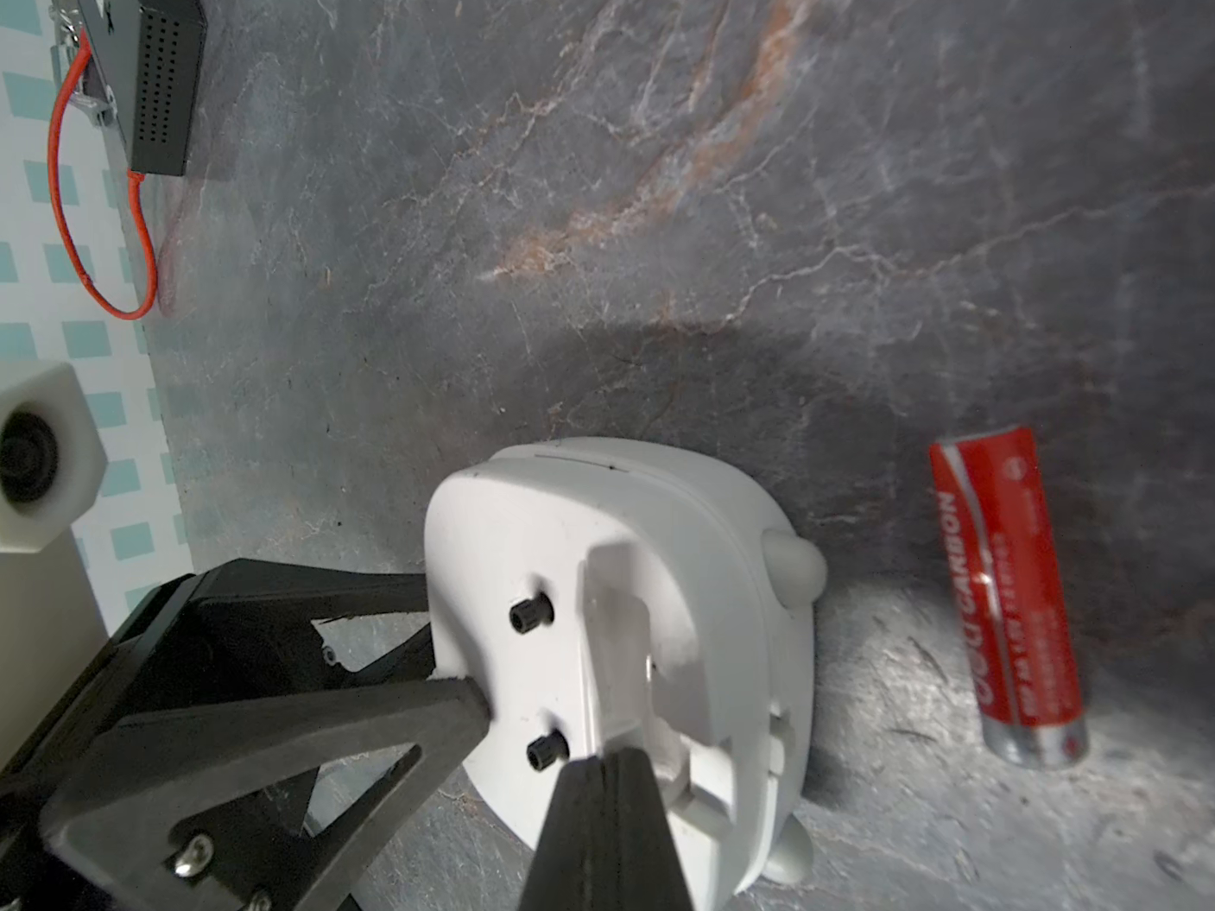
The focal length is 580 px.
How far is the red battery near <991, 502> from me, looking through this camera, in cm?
Around 8.4 cm.
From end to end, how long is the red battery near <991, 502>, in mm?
Best guess, 47 mm.
